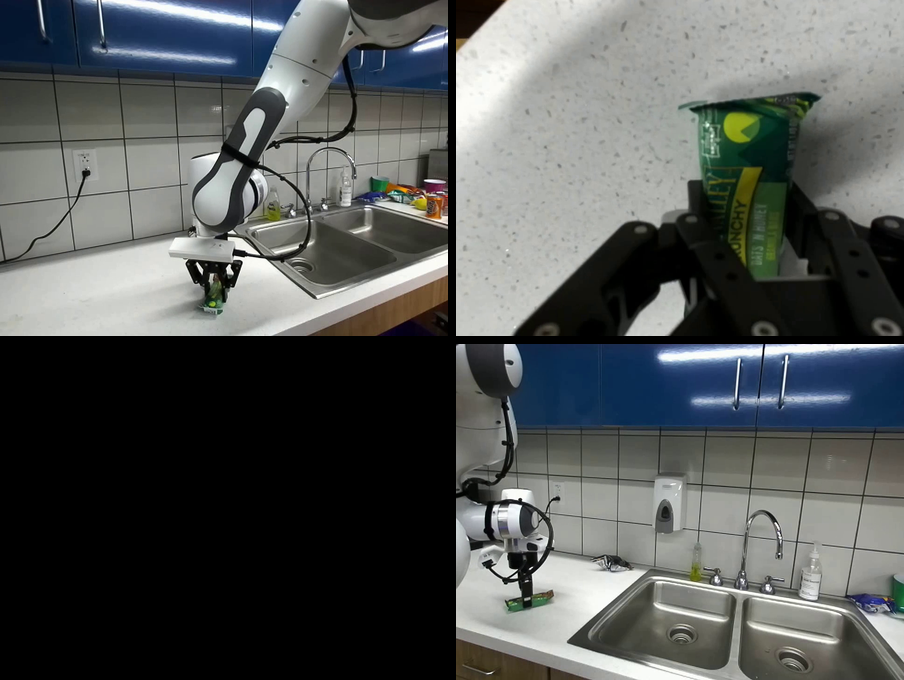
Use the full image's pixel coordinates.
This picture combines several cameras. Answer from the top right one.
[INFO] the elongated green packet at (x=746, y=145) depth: 5 inches.
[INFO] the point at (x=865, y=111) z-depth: 7 inches.
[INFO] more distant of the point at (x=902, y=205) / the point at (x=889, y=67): The point at (x=902, y=205).
